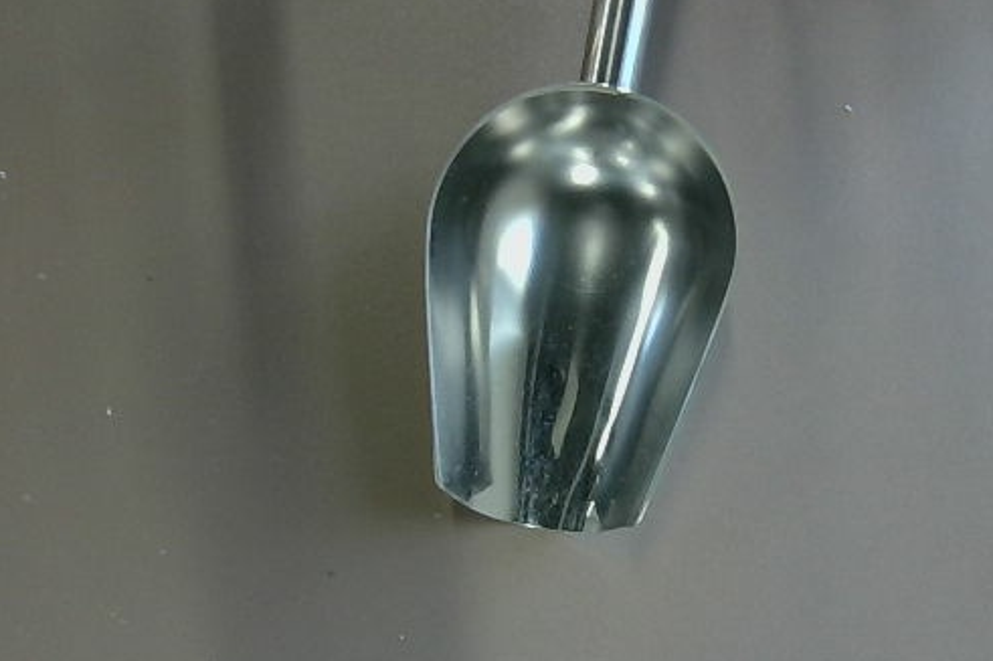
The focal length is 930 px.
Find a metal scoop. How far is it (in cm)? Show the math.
Position in the image: (577, 358)
Edges: (429, 212), (733, 212)
Apparent size = 733 - 429 = 304 px
Physical size ≈ 9.3 cm
Depth = focal length × physical size / apparent size = 930 × 9.3 / 304 = 28.5 cm
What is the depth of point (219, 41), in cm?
33.2
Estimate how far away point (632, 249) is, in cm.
30.2
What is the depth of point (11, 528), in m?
0.331
